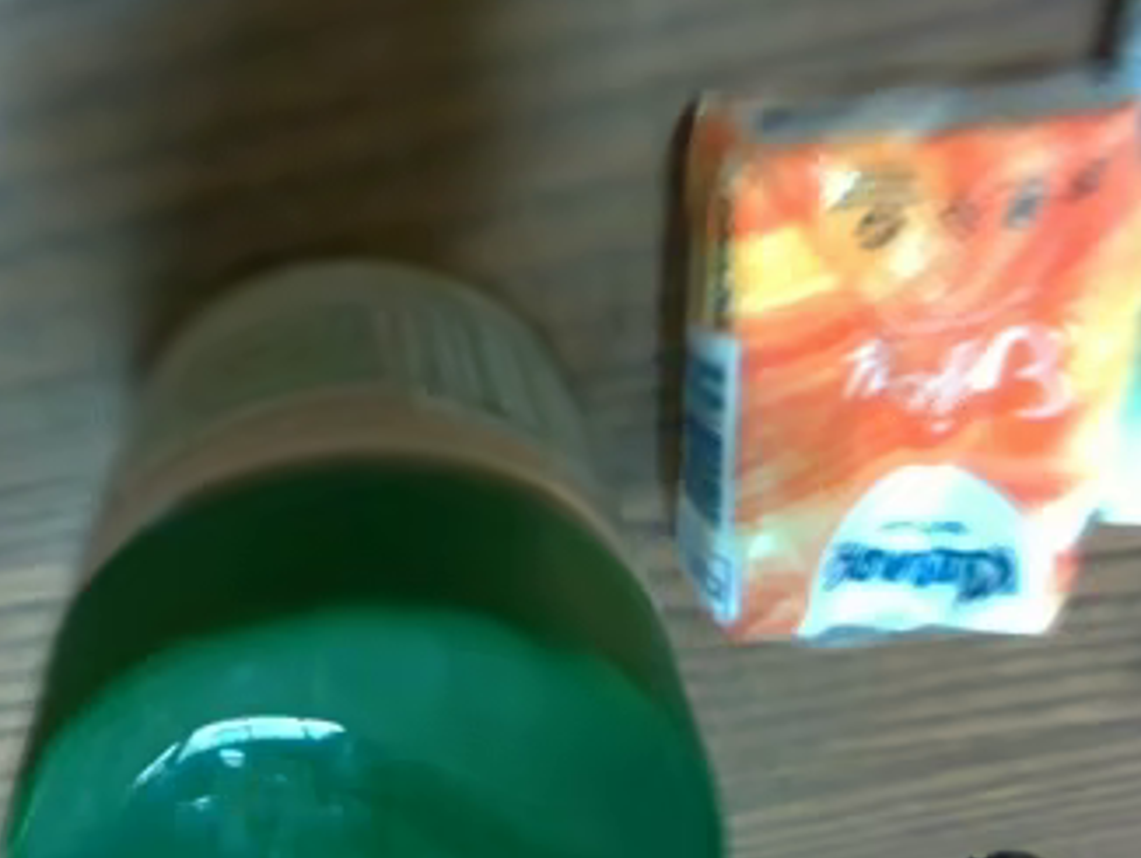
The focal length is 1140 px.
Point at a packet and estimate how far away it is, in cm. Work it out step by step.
Position in the image: (922, 218)
Endpoints: (689, 351), (1129, 364)
Apparent span = sqrt((1129 - 689)^2 + (364 - 351)^2) = 440 px
Actual span: about 5.5 cm
Distance from the camera = focal length * actual span / apparent span = 1140 * 5.5 / 440 = 14.2 cm
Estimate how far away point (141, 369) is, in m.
0.167
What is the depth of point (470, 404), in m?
0.123
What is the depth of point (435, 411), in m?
0.118
